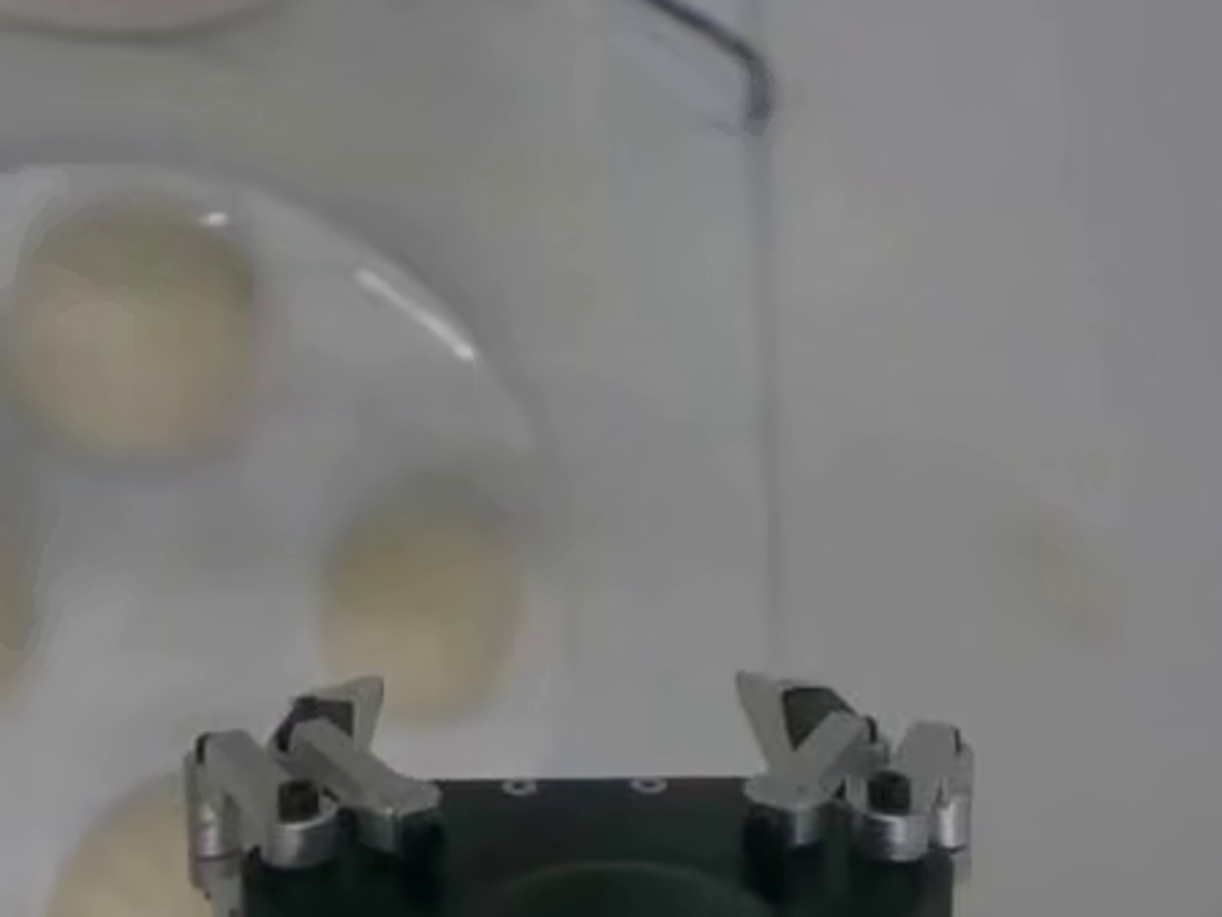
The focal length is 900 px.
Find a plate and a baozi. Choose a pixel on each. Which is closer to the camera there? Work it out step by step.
Plate: at (434, 382), depth ~ 41.6 cm
Baozi: at (134, 327), depth ~ 33.5 cm
Depths: 33.5 < 41.6
Closer to the camera: baozi
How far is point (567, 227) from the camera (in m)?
0.462
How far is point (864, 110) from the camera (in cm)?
44.7
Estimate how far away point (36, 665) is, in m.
0.310
